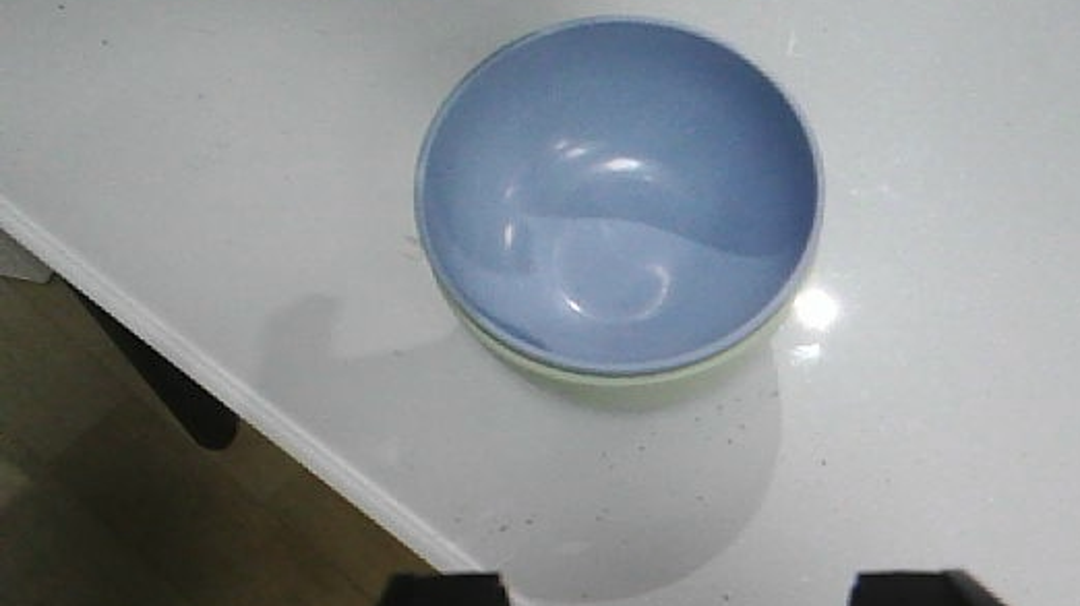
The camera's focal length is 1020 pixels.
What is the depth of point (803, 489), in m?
0.36
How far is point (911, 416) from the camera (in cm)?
37.4
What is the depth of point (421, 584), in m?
0.11
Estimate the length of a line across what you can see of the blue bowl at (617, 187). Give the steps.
Actual span ≈ 13.3 cm
Edge pixels: (416, 197), (818, 197)
Span in the image = 818 - 416 = 402 px
